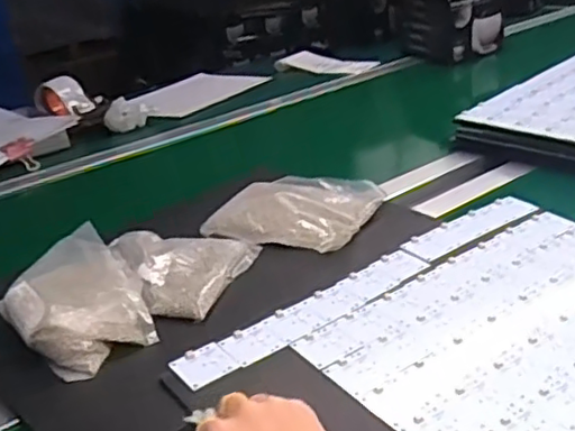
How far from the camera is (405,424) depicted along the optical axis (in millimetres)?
529

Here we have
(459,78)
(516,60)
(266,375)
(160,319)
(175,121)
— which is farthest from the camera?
(516,60)

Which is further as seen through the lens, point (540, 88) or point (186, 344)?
point (540, 88)

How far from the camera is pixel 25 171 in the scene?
113.6cm

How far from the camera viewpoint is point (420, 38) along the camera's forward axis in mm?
1458

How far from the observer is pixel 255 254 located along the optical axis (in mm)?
776

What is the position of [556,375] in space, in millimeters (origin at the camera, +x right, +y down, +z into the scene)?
(215, 128, 560)

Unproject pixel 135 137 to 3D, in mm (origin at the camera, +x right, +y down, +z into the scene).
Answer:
(-275, -141, 1274)

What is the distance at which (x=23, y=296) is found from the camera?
2.171 ft

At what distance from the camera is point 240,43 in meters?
2.631

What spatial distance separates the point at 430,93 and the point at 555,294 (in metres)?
0.906

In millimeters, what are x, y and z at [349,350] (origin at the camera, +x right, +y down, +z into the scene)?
(54, 117, 607)

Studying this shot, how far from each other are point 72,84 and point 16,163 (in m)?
0.242

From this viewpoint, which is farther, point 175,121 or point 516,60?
point 516,60

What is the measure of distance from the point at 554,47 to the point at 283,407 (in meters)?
1.655

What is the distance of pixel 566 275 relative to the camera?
68.7 cm

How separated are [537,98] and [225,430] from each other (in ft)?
2.715

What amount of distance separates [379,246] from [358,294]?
8.8cm

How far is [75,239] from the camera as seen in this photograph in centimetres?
74.3

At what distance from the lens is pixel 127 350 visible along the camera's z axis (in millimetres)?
639

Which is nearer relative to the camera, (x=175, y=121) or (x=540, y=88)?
(x=540, y=88)

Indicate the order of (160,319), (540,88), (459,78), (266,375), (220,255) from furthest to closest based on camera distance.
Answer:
(459,78), (540,88), (220,255), (160,319), (266,375)

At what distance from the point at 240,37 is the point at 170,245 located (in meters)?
1.971
